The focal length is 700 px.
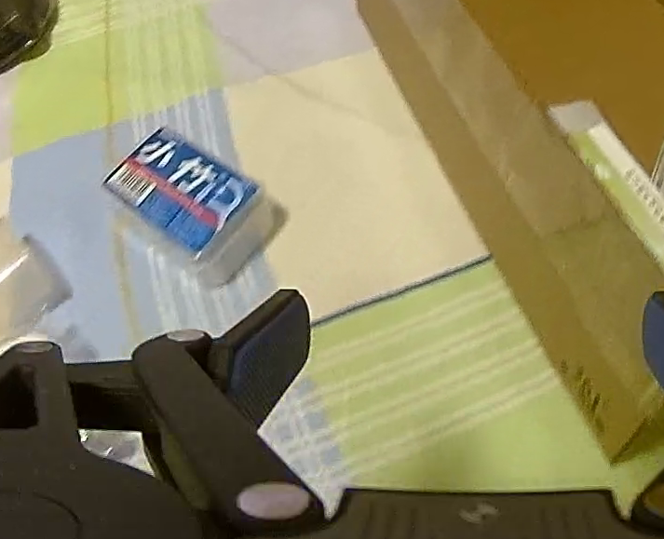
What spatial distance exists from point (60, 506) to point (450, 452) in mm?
248

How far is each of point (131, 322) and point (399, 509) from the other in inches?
11.74

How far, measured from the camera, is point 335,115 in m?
0.40

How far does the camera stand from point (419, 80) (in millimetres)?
357

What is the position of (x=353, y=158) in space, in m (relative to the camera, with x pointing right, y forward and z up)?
(0.012, 0.385, 0.062)

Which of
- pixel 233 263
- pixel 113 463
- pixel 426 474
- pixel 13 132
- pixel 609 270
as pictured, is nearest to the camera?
pixel 113 463

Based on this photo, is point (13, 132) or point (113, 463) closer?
point (113, 463)

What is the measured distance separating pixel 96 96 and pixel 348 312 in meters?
0.23

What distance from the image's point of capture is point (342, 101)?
408 millimetres

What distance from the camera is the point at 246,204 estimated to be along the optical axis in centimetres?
33.8

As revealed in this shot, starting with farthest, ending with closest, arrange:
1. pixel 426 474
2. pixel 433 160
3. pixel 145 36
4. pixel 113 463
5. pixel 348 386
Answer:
pixel 145 36 → pixel 433 160 → pixel 348 386 → pixel 426 474 → pixel 113 463

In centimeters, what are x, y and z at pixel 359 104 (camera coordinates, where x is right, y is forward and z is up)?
(1.5, 40.6, 9.8)

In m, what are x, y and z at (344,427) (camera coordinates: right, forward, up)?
(0.003, 0.306, -0.071)

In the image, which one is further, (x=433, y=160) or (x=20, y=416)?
(x=433, y=160)

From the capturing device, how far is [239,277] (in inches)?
13.85

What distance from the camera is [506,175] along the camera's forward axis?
275 millimetres

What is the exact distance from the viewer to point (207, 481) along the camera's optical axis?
0.07 m

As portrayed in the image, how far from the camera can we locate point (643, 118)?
1.242 feet

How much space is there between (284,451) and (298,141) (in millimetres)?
180

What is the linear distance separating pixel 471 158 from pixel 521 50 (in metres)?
0.15

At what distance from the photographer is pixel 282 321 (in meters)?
0.13

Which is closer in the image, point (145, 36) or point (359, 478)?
point (359, 478)

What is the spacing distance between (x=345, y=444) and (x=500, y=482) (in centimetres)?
6.9
